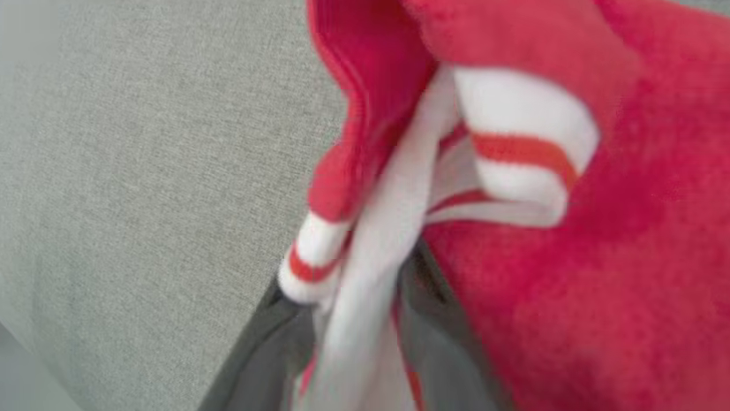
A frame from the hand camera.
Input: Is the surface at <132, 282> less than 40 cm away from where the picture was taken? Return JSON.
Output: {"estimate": true}
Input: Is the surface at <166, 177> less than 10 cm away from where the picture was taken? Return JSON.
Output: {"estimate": false}
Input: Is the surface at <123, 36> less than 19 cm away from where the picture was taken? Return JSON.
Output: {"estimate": false}
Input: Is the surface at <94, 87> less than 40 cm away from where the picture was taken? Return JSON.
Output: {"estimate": true}
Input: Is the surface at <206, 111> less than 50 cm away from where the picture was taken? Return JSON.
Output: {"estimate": true}
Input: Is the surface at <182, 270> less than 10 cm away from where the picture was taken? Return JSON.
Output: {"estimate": false}
